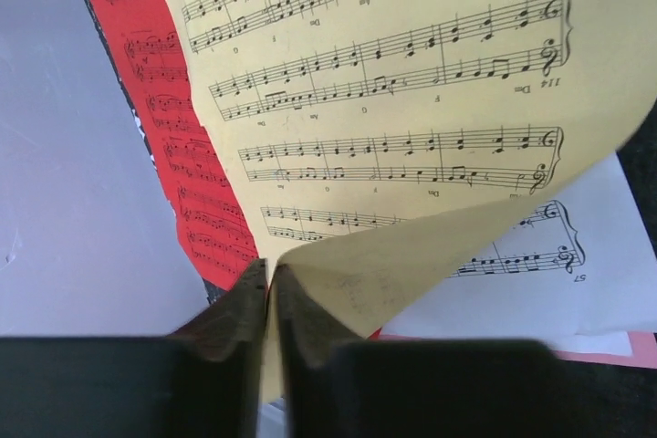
Would a small leftward shift of the gripper, as seen by the wrist camera, take it away from or toward the white page at (599, 283)?
Answer:
away from
Reading across the image the way English is read, which one comes later, the white page at (599, 283) or the red folder at (170, 119)?
Answer:
the white page
